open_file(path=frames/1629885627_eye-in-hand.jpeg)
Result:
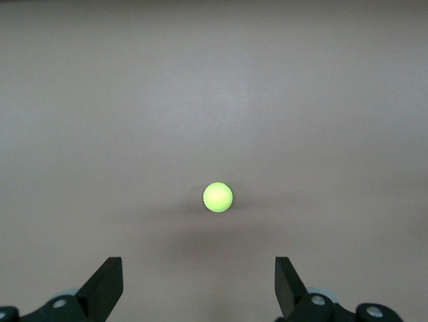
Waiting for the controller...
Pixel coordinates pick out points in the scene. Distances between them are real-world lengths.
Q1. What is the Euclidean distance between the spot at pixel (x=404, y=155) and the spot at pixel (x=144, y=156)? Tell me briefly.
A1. Close to 57.2 cm.

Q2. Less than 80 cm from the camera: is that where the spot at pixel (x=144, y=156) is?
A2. yes

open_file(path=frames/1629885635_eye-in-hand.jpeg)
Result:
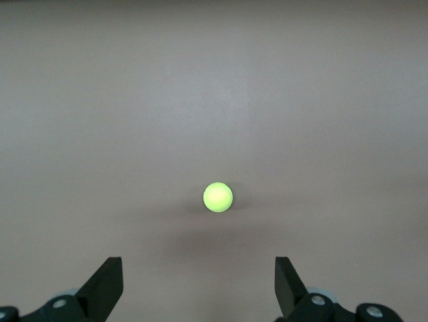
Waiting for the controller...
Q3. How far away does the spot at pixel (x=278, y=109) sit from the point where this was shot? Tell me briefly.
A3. 56.9 cm from the camera.

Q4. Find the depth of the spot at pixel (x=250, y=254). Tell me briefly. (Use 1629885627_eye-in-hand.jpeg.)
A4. The spot at pixel (x=250, y=254) sits about 60.0 cm away.

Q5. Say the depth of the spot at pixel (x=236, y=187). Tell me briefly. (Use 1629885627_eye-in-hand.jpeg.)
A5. About 58.2 cm.

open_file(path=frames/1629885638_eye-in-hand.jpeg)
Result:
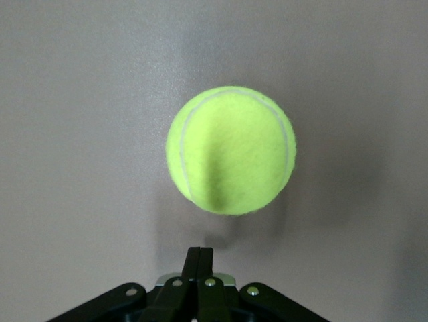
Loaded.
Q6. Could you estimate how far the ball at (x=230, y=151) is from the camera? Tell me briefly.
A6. Maybe 10.6 cm.

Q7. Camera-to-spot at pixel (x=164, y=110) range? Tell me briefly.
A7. Roughly 14.9 cm.

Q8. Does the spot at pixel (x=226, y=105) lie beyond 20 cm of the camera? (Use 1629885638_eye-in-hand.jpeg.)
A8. no

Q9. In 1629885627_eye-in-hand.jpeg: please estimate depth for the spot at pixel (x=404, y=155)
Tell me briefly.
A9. About 56.6 cm from the camera.

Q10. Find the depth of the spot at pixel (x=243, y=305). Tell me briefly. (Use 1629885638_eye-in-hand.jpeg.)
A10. 10.7 cm or so.

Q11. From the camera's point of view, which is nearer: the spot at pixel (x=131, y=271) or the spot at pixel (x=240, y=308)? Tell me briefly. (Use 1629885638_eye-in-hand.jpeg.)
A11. The spot at pixel (x=240, y=308) is closer.

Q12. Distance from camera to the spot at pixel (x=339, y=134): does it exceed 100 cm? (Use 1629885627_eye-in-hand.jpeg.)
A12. no

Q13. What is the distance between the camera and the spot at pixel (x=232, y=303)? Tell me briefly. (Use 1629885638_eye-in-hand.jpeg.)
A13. 11.0 cm, roughly.

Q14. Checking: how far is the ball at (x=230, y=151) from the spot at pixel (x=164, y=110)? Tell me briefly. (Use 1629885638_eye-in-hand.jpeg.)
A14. The distance is about 6.2 cm.

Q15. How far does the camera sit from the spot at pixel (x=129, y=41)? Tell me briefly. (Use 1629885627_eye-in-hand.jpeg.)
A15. 54.7 cm from the camera.

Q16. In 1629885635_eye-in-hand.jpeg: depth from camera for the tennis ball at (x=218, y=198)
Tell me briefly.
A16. About 55.0 cm.

